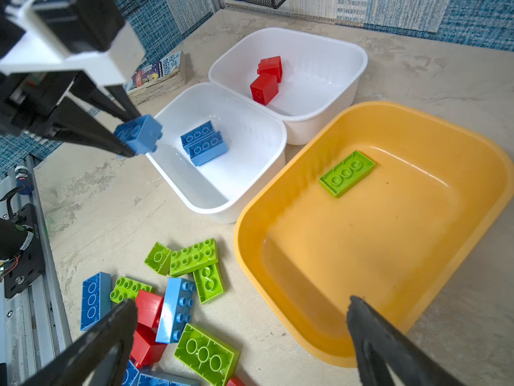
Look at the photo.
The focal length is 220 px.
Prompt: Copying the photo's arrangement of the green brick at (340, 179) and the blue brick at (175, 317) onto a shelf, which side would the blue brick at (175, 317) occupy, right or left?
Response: Left.

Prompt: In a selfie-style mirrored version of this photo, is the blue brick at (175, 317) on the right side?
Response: Yes.

